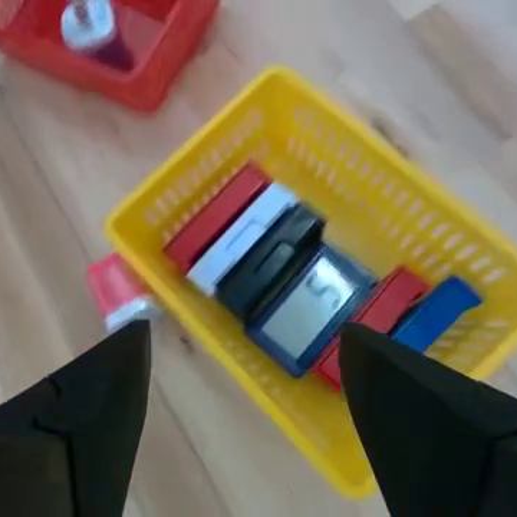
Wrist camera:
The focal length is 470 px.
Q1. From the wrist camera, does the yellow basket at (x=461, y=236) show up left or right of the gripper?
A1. I'd say right.

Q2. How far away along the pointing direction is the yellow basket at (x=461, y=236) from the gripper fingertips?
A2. 3.5in more.

